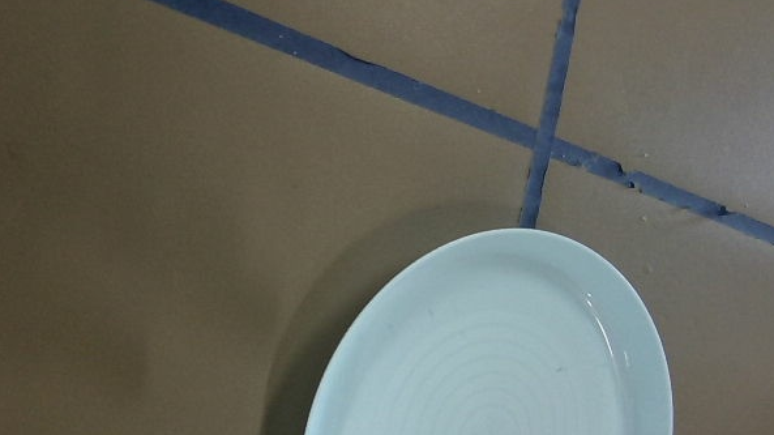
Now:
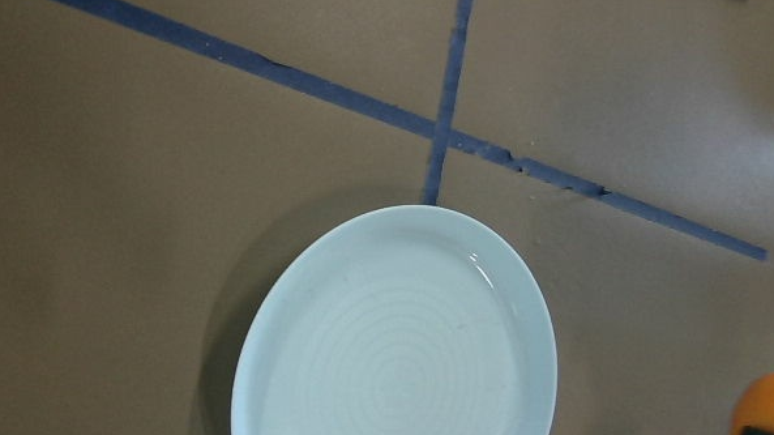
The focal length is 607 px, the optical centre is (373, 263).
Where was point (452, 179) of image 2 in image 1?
[554, 195]
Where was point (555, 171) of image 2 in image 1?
[670, 188]
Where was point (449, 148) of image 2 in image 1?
[552, 159]
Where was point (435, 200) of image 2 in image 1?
[534, 220]
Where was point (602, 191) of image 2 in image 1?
[722, 211]
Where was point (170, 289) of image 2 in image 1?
[231, 323]
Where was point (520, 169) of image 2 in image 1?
[631, 184]
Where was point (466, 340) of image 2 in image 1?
[566, 384]
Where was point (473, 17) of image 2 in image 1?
[582, 8]
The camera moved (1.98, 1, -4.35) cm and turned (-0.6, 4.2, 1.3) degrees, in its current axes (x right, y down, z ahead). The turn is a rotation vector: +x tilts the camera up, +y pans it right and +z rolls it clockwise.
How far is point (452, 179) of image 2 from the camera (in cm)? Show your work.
In image 1: (554, 195)
Lens distortion: small
Without the rotation = (554, 195) rotated by (0.6, -4.2, -1.3) degrees = (505, 186)
Parallax in x = 505 - 452 = 53 px
Pixels from centre = 505 - 373 = 132 px
Depth = (focal length · move right - pixels from centre · move ahead) / parallax = (607 · 1.98 - 132 · (-4.35)) / 53 = (1201.86 - (-574.2)) / 53 = 1776.06 / 53 = 33.5 cm
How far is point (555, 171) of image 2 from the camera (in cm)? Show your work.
In image 1: (670, 188)
Lens distortion: small
Without the rotation = (670, 188) rotated by (0.6, -4.2, -1.3) degrees = (615, 178)
Parallax in x = 615 - 555 = 60 px
Pixels from centre = 615 - 373 = 242 px
Depth = (focal length · move right - pixels from centre · move ahead) / parallax = (607 · 1.98 - 242 · (-4.35)) / 60 = (1201.86 - (-1052.7)) / 60 = 2254.56 / 60 = 37.6 cm
